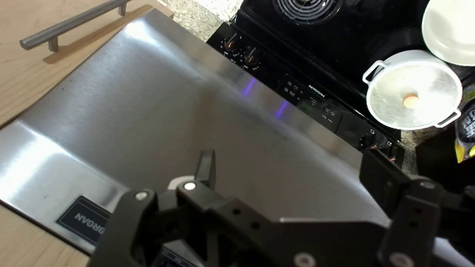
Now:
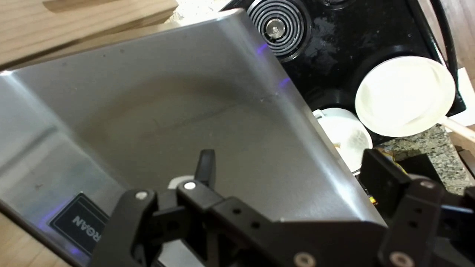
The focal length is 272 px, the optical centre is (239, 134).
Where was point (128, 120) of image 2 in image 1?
[99, 132]
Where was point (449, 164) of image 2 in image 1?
out of view
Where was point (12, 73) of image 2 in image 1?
[20, 120]
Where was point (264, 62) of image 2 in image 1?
[177, 49]
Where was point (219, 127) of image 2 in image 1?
[164, 119]
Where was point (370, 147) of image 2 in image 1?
[459, 84]
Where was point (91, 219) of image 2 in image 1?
[91, 215]
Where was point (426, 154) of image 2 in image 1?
out of view
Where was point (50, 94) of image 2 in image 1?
[45, 127]
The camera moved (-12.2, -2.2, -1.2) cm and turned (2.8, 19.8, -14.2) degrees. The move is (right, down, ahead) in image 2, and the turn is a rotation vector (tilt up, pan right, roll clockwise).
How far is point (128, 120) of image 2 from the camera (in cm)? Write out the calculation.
In image 1: (99, 132)
Lens distortion: small
With the camera's turn undone = (99, 132) rotated by (-2.8, -19.8, 14.2) degrees = (-46, 88)
Parallax in x = -46 - 128 = -174 px
Pixels from centre = -46 - 239 = -285 px
Depth = (focal length · move right - pixels from centre · move ahead) / parallax = (272 · (-12.2) - (-285) · (-1.2)) / (-174) = (-3318.4 - 342) / (-174) = -3660.4 / (-174) = 21.0 cm
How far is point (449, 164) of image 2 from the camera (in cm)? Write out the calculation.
In image 1: out of view, so can't triangulate
Depth by eye ≈ 108.1 cm
